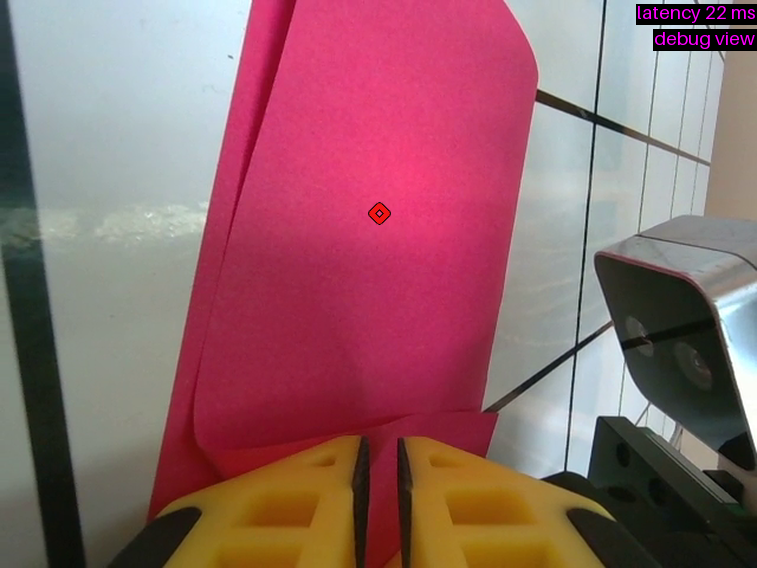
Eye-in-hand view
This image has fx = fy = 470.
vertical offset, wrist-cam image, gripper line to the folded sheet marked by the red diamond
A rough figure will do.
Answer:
I'd say 42mm up.
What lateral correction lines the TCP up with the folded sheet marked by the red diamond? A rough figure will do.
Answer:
1mm to the left to line up with the folded sheet marked by the red diamond.
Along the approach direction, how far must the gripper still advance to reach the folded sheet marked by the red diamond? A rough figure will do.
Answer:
Roughly 26mm ahead of the tips.
